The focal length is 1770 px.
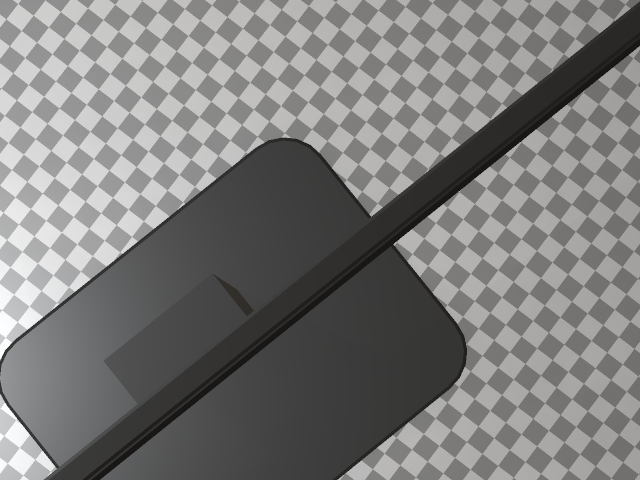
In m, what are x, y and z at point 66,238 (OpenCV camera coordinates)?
(-0.140, -0.001, 0.980)

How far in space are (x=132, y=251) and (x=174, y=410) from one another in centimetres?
46.2

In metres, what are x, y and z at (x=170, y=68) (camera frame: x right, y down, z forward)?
(-0.083, -0.095, 0.986)

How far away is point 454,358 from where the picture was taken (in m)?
0.970

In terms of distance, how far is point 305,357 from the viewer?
969 mm

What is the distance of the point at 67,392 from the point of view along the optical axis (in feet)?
3.170

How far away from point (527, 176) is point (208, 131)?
0.587 ft

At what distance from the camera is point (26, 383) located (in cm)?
96.6

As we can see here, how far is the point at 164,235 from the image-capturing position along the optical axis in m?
0.971

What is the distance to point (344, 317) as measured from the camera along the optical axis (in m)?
0.970

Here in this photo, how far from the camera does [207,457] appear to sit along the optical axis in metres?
0.965

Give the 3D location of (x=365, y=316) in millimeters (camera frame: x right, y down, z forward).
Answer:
(25, 42, 970)

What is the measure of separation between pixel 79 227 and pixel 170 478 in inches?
5.79

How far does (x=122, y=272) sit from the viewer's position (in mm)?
970

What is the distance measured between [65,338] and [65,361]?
1.3 cm

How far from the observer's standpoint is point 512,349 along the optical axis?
980 millimetres

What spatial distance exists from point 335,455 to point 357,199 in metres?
0.141

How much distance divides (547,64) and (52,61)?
0.904 feet
